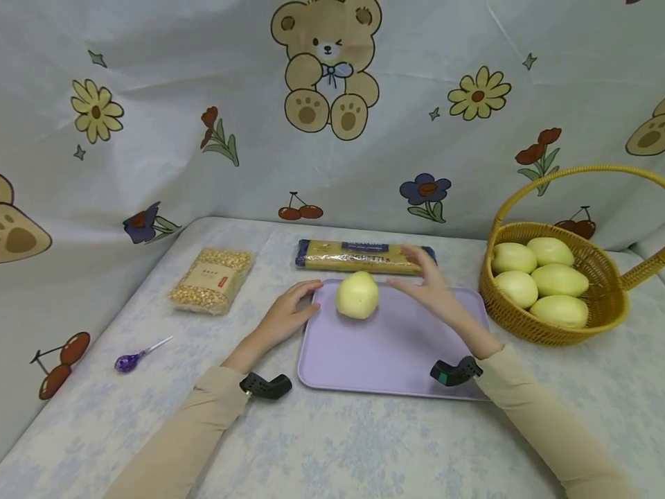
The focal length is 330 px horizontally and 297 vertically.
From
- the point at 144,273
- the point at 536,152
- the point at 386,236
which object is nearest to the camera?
the point at 536,152

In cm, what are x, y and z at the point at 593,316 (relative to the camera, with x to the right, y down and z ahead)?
(45.5, 13.0, 52.6)

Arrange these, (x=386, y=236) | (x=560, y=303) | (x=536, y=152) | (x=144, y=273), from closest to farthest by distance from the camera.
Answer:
(x=560, y=303) < (x=536, y=152) < (x=144, y=273) < (x=386, y=236)

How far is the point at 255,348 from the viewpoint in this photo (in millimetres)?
480

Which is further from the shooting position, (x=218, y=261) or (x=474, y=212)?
(x=474, y=212)

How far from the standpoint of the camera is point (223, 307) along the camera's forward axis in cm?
55.6

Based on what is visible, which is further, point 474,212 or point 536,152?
point 474,212

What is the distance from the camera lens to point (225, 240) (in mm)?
721

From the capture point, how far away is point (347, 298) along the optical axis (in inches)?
20.11

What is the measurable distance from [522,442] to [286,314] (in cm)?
37.8

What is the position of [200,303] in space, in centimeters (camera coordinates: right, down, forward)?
(-21.3, 9.6, 55.0)

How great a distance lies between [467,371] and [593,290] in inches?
13.68

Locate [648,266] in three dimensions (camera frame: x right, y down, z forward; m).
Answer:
(0.483, 0.029, 0.454)

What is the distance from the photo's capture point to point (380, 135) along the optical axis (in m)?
0.556

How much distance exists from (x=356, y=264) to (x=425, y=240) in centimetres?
17.3

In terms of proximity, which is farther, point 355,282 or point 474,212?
point 474,212

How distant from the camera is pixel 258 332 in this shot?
1.635ft

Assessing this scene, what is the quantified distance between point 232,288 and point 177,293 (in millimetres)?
83

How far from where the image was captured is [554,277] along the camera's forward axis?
531mm

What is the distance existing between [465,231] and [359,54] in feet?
1.457

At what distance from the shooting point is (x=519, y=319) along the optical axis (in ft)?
1.565

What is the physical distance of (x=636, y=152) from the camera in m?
0.538

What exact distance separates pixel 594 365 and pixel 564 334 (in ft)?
0.330
